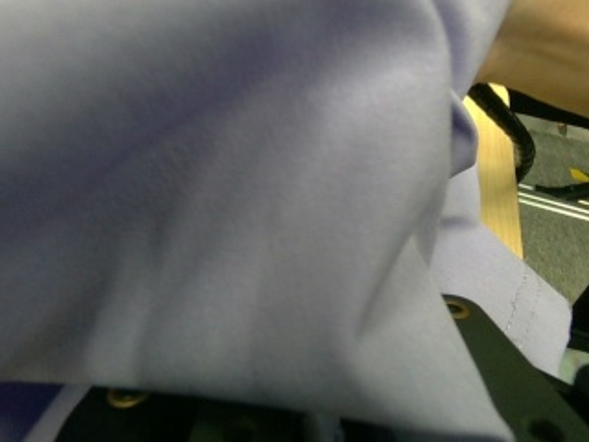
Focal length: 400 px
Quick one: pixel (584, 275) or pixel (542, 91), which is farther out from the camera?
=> pixel (584, 275)
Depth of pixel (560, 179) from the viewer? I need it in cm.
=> 138.5cm
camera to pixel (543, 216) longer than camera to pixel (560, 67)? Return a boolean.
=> true
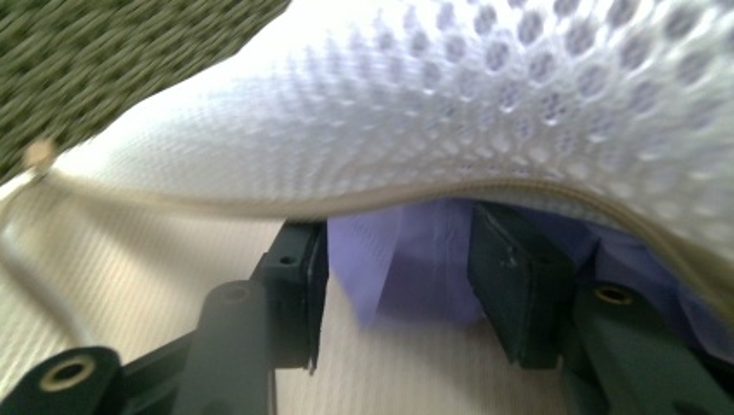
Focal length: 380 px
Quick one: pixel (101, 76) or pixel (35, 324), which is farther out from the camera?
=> pixel (101, 76)
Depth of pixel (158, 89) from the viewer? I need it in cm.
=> 22.0cm
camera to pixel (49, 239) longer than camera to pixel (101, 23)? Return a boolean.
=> false
